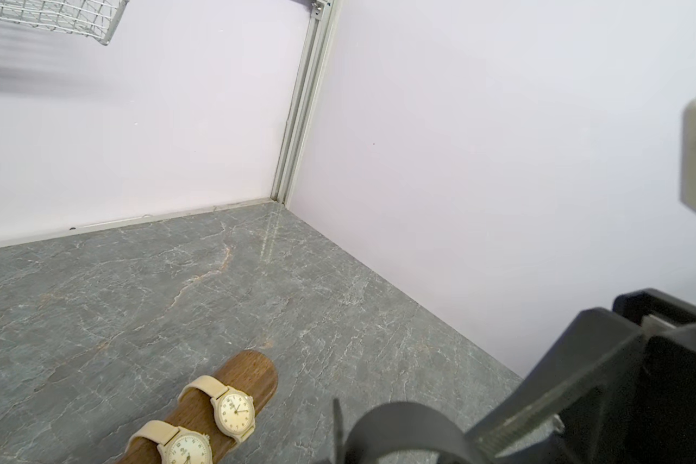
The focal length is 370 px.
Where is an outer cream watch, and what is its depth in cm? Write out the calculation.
Position in the image: (233, 405)
Opposite edges: (192, 381), (254, 428)
Size in the image = sqrt((254 - 192)^2 + (428 - 381)^2) = 78 px
True size: about 5.9 cm
Depth = focal length * true size / size in the image = 370 * 5.9 / 78 = 28.0 cm
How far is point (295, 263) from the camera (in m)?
0.647
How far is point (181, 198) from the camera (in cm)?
67.8
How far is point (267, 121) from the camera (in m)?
0.760
